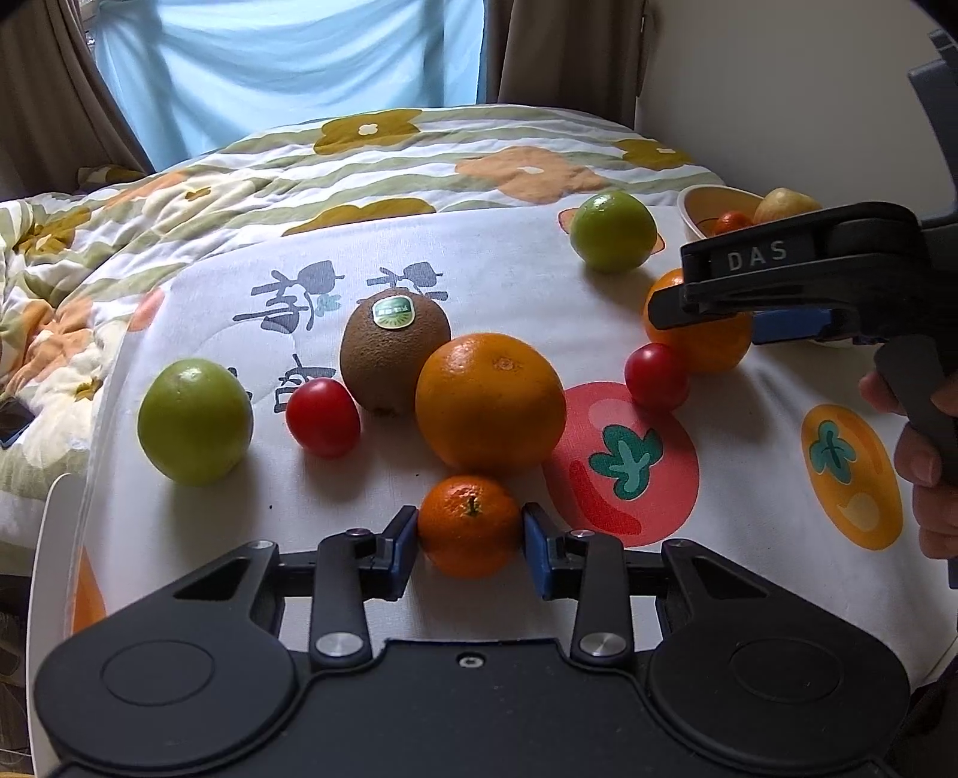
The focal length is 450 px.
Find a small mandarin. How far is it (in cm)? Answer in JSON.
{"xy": [470, 523], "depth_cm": 13.3}
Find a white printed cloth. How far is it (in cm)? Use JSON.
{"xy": [748, 455], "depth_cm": 19.2}
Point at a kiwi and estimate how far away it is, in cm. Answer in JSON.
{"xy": [394, 350], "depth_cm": 18.2}
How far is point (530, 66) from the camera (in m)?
1.105
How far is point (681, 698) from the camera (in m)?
0.046
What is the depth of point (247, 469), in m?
0.182
